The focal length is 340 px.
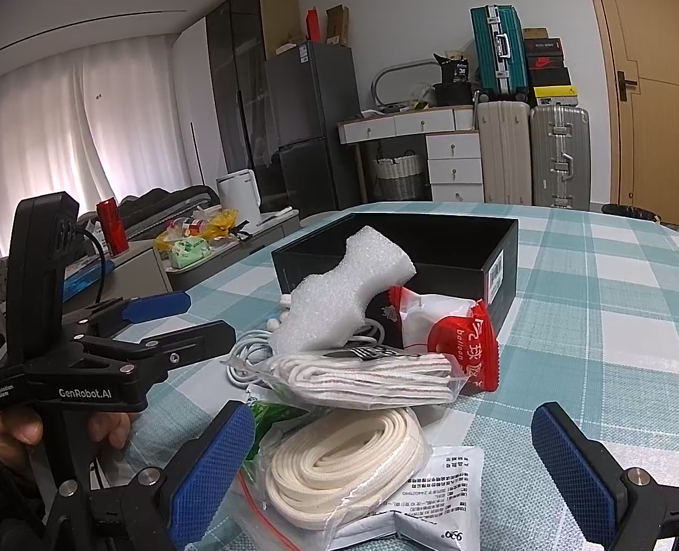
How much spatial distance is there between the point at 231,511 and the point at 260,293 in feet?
0.923

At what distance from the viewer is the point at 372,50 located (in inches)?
88.70

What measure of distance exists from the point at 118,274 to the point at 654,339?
96.1 centimetres

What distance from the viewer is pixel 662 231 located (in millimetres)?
365

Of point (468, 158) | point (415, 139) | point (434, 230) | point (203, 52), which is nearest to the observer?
point (434, 230)

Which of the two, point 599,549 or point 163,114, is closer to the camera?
point 599,549

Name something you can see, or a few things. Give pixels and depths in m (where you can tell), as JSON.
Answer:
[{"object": "red balloon packet", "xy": [460, 343], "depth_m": 0.173}, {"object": "open black box", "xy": [433, 256]}, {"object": "bagged cream strap", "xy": [345, 459], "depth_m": 0.134}]

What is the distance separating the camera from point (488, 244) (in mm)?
275

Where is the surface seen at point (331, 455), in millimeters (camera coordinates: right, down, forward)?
(-6, 82, 140)

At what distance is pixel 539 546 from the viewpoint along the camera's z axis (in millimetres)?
88

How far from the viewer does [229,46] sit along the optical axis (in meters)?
2.440

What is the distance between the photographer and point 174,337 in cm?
15.8

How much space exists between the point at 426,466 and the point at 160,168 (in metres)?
3.943

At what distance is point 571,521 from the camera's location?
3.60 inches

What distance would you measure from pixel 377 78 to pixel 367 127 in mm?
568

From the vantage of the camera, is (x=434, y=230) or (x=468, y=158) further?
(x=468, y=158)

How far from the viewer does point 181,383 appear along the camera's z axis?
0.259 metres

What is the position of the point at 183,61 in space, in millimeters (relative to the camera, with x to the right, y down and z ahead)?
(-1784, -2343, 2835)
